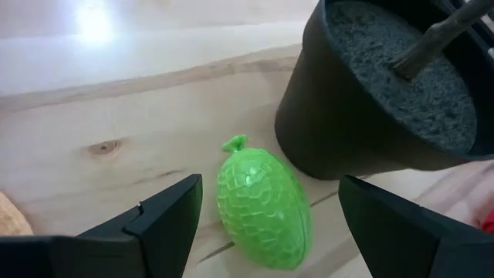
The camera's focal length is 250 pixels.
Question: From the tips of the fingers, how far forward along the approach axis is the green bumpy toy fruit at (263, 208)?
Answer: 0.007 m

